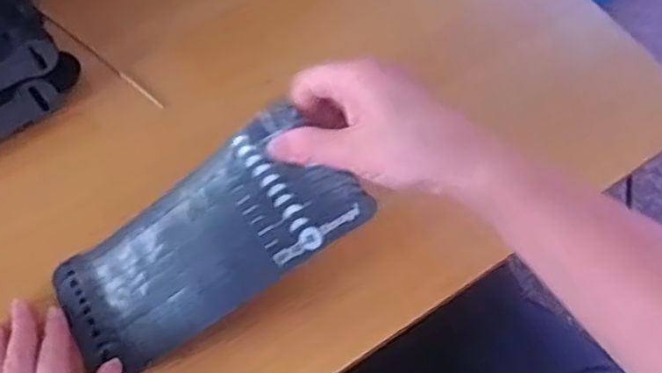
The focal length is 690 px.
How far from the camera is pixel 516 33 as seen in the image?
63.4 centimetres

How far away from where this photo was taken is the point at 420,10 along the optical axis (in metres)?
0.676

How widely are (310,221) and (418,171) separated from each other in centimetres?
7.5

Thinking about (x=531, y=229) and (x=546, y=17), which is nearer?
(x=531, y=229)

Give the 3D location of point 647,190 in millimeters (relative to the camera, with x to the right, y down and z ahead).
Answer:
(494, 7, 1074)

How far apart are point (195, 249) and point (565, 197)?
0.701 feet

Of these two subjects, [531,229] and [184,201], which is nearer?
[531,229]

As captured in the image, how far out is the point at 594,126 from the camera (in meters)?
0.624

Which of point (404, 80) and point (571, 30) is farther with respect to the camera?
point (571, 30)

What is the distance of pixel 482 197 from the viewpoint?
0.356m

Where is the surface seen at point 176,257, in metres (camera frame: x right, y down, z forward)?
(-0.094, 0.043, 0.419)

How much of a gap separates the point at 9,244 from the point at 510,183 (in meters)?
0.396

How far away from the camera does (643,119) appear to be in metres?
0.586

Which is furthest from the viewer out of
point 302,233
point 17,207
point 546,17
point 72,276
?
point 546,17

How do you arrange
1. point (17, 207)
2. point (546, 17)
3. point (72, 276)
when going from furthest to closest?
point (546, 17), point (17, 207), point (72, 276)

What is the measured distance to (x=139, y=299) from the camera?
1.367 feet

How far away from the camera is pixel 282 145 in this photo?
0.384 metres

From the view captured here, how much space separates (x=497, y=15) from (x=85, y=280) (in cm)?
42.8

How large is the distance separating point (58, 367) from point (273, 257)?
138mm

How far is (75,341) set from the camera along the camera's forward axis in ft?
1.385

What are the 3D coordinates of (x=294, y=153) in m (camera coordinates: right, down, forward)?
(-0.020, -0.018, 0.382)

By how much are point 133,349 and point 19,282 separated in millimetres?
185

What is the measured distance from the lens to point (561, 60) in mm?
615
